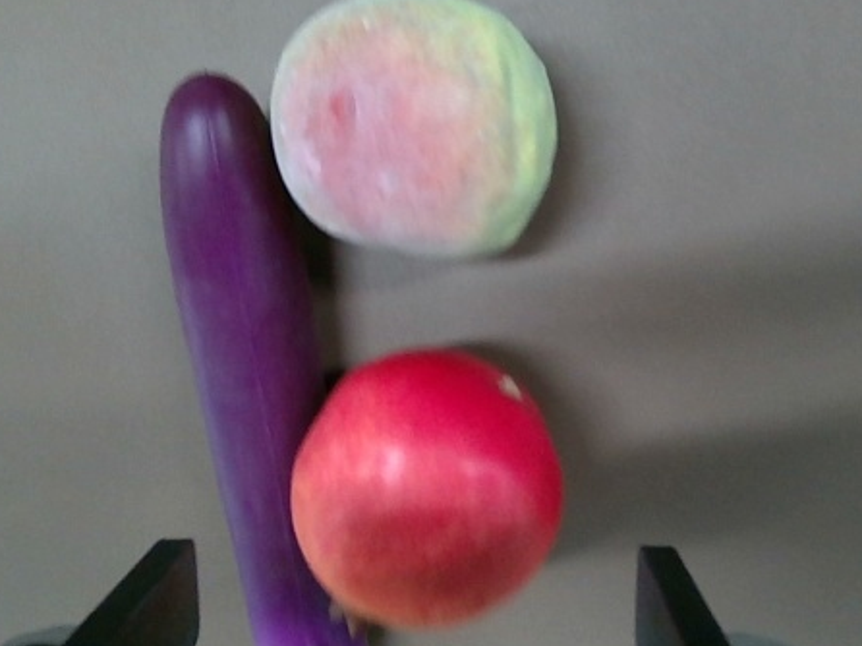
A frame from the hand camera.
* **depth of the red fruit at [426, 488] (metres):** 0.181
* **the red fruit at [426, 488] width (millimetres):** 71
